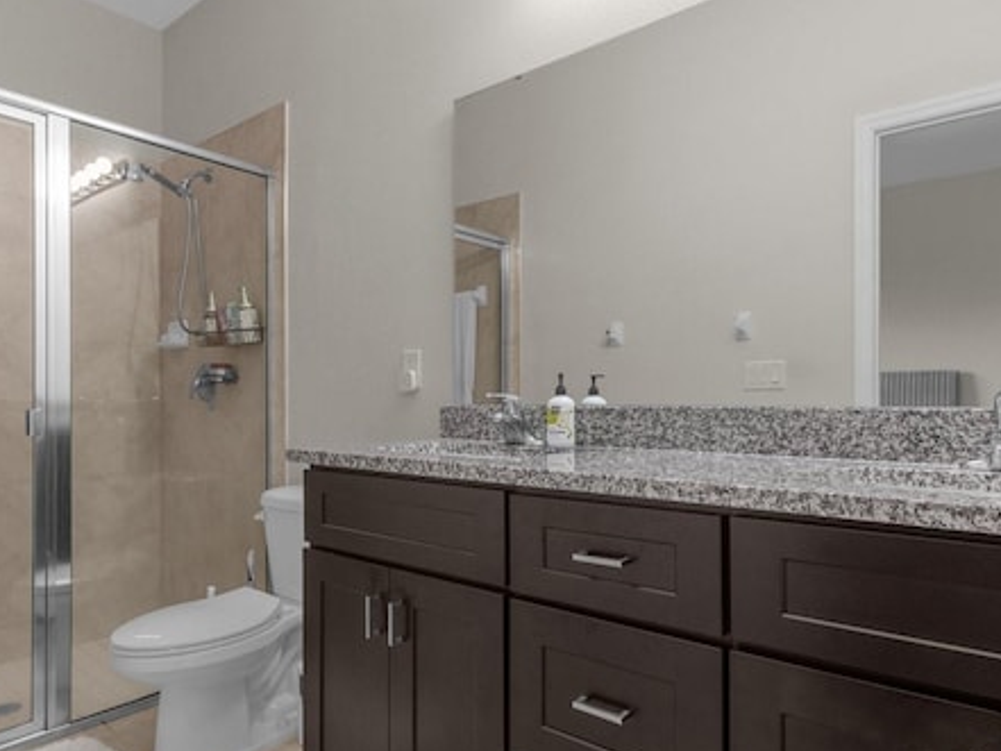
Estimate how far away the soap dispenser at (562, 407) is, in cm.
165.7
